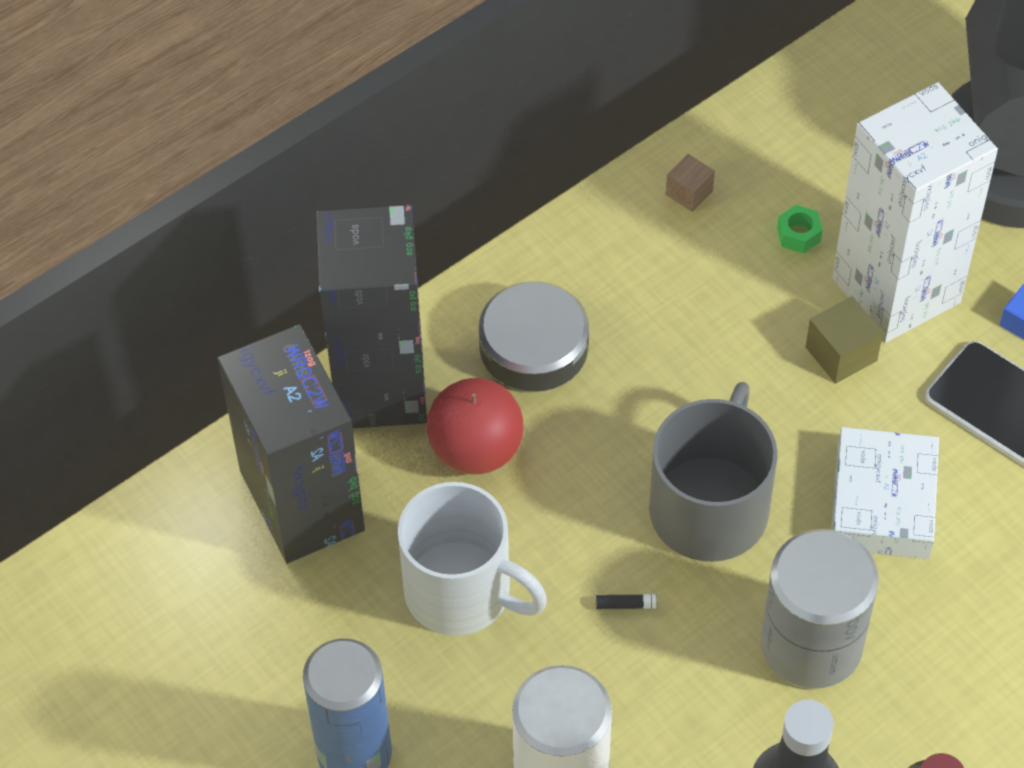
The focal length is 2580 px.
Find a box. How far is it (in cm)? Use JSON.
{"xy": [886, 491], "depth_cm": 190.2}
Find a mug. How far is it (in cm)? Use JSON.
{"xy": [460, 545], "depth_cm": 191.1}
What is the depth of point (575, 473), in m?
1.947
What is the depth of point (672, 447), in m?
1.915
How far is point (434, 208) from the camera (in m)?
2.156
